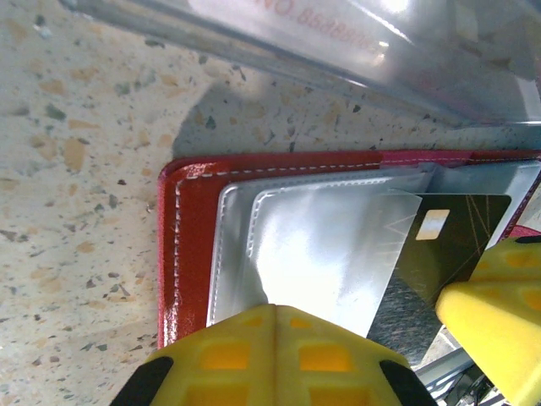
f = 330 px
- Depth estimate for the spot at pixel column 247, row 284, please. Roughly is fine.
- approx. 8 cm
- Which one is more in the foreground, the spot at pixel column 439, row 386 or the spot at pixel column 155, row 272?
- the spot at pixel column 155, row 272
- the depth at the spot at pixel column 243, row 68? Roughly is fine.
- approx. 6 cm
- Does the camera see the spot at pixel column 235, row 106 at a greater distance than the spot at pixel column 490, row 104? Reply YES or NO.
- NO
- Estimate the distance that separates the spot at pixel column 235, row 106 and the spot at pixel column 155, row 272. Roughly is fine.
- approx. 4 cm
- Depth reading at the spot at pixel column 448, row 146? Roughly is fine.
- approx. 11 cm
